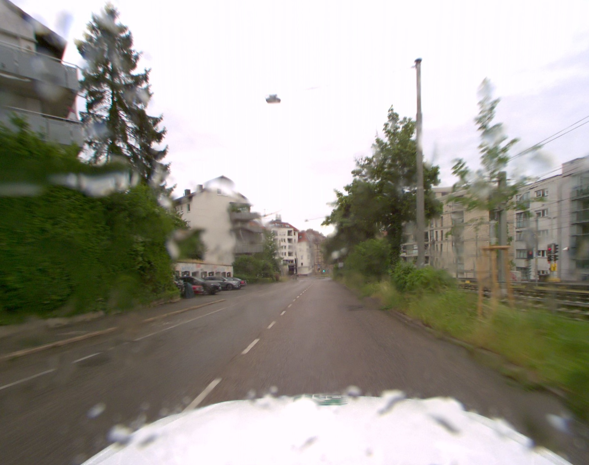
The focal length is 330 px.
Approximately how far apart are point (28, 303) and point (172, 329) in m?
4.02

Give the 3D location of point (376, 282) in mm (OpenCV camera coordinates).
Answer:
(5065, 3077, 19436)

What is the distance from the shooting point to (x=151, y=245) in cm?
1696

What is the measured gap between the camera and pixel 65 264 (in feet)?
36.1

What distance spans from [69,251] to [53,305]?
5.84 ft

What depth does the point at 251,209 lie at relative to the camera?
59.1 metres

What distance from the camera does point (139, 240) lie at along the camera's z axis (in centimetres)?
1574

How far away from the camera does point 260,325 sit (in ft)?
31.6

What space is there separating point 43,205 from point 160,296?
760 cm

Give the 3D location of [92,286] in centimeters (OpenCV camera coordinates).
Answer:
(-734, 201, 1226)

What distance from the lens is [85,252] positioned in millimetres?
12098

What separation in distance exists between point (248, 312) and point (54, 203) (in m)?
7.36

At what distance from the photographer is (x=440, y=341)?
6.62 m

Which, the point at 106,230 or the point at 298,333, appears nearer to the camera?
the point at 298,333

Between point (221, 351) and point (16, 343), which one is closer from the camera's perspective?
point (221, 351)

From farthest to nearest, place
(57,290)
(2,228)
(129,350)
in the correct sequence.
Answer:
1. (57,290)
2. (2,228)
3. (129,350)

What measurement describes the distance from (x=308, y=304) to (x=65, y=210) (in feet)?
32.8

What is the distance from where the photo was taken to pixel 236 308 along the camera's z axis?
15.7 m

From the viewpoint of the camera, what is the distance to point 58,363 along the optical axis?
20.5 feet

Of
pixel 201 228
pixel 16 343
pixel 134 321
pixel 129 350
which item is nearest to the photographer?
pixel 129 350

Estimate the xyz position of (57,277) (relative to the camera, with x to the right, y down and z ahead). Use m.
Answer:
(-7.38, 1.44, 10.64)

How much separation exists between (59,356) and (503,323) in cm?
886

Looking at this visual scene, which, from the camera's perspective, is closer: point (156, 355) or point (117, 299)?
point (156, 355)
